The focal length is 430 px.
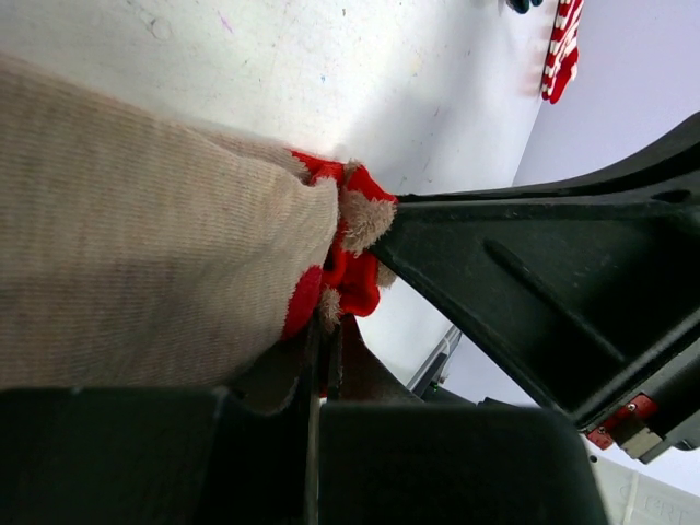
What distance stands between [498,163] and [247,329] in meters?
0.413

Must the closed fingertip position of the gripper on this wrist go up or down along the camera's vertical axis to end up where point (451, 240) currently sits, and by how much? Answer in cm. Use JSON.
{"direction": "up", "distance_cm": 2.5}

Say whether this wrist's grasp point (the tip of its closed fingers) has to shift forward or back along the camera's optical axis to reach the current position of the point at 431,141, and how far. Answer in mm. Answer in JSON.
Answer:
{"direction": "forward", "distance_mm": 68}

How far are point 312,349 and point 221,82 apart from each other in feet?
0.204

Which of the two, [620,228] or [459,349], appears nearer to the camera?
[620,228]

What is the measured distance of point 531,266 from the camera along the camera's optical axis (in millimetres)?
117

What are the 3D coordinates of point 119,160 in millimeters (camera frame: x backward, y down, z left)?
(-62, -15, 33)

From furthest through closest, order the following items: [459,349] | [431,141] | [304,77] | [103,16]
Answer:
[459,349], [431,141], [304,77], [103,16]

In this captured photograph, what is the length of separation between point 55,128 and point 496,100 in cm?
32.5

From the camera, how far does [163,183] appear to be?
0.068 m

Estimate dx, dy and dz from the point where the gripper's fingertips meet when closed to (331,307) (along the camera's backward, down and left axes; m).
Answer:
(0.024, -0.005, -0.001)

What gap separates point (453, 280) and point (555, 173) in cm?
63.8

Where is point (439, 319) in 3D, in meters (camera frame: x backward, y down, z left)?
(-0.478, 0.061, -0.101)

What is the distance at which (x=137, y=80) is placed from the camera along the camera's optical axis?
68mm

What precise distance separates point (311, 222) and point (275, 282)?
0.017 metres

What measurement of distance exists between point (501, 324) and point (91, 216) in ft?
0.344

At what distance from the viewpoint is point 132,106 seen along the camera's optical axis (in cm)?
6.2

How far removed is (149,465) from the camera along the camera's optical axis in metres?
0.031

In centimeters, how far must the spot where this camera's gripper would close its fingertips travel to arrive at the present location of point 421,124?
10.2

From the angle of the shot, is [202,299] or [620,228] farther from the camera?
[620,228]

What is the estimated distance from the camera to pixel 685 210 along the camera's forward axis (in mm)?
102

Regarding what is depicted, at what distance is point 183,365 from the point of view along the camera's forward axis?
0.083 meters

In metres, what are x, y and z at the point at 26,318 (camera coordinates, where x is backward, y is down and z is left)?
(-0.058, 0.007, 0.044)

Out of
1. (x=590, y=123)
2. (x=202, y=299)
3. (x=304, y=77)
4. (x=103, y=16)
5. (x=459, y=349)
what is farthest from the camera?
(x=459, y=349)

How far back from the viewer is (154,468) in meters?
0.031

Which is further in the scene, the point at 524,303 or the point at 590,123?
the point at 590,123

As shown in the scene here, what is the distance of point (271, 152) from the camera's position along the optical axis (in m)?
0.104
